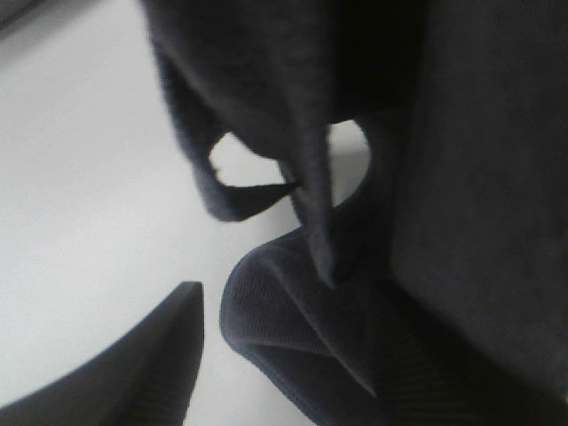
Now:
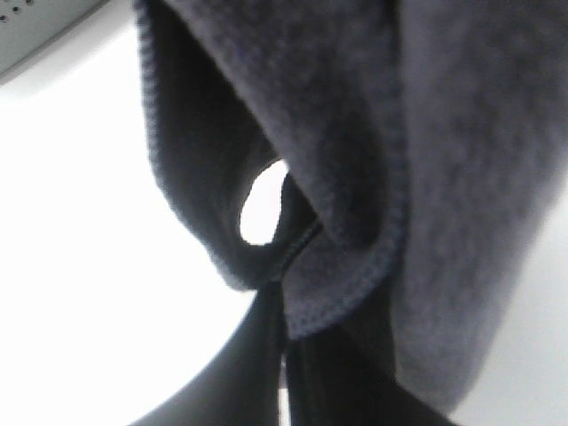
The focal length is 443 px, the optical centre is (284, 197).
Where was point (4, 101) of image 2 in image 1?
out of view
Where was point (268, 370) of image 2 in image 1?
on the gripper
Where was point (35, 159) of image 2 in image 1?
out of view
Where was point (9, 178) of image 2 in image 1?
out of view
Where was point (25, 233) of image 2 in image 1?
out of view
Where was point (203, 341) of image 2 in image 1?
hidden
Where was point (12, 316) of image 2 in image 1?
out of view
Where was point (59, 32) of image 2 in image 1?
[11, 24]
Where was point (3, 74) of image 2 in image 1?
out of view
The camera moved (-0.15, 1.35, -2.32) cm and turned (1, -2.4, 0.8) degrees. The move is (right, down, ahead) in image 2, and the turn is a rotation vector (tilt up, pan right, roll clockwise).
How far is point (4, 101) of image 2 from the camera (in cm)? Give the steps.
Match in image 1: out of view, so can't triangulate
Estimated depth ≈ 26.6 cm
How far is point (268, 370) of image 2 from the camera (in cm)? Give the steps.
Match in image 1: it moves with the camera, so can't triangulate
Estimated depth ≈ 7.5 cm
